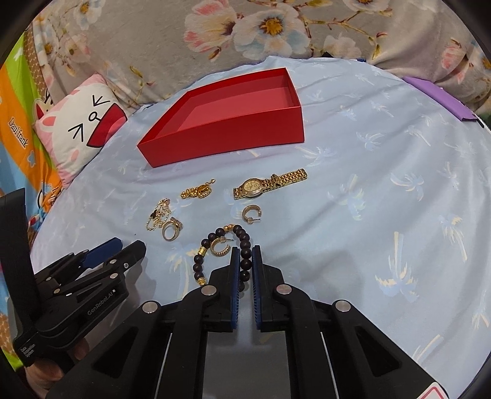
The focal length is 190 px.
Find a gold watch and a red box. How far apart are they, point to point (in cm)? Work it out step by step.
Gold watch: at (253, 187), depth: about 18.7 cm
Red box: at (234, 121), depth: about 20.8 cm
Difference in the image plane: about 8.5 cm
Depth difference = 20.8 - 18.7 = 2.1 cm
Distance = sqrt(difference in the image plane^2 + depth difference^2) = sqrt(8.5^2 + 2.1^2) = 8.8 cm
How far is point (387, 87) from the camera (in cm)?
29.1
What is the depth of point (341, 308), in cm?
6.4
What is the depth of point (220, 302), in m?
0.074
